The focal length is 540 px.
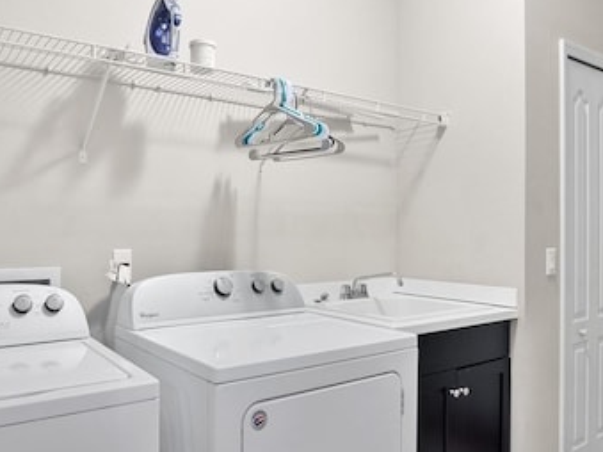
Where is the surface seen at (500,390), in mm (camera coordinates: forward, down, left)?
(2443, 709, -847)

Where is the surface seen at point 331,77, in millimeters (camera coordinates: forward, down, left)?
(2645, -719, -136)

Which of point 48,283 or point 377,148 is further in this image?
point 377,148

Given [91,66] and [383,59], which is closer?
[91,66]

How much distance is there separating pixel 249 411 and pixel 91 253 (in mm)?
876

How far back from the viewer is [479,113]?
2.63m

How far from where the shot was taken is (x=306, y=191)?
2524 millimetres

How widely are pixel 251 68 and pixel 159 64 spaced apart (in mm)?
567

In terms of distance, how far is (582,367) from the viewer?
9.22 ft

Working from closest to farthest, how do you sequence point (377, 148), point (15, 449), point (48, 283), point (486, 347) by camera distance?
point (15, 449), point (48, 283), point (486, 347), point (377, 148)

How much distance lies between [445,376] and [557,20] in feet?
5.71

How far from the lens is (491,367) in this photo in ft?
7.84

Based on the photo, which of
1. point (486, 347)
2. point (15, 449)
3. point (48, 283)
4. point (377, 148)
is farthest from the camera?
point (377, 148)

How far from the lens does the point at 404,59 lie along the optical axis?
2.95 meters

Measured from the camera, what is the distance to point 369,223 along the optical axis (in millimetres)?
2795

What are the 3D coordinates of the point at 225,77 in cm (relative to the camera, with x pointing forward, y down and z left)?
(219, -61, 32)

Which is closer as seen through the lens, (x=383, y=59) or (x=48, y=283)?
(x=48, y=283)

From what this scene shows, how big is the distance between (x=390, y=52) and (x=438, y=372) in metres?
1.69

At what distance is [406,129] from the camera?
293cm

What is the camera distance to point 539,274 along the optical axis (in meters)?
2.53

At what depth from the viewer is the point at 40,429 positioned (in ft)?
3.29

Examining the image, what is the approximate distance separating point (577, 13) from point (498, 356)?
1.72 m

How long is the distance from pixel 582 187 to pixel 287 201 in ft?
4.86
